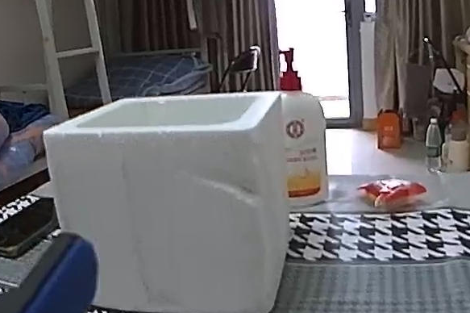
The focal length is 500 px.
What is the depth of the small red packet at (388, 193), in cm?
63.8
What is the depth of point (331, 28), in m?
4.058
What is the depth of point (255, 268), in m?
0.360
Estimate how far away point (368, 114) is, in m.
4.044
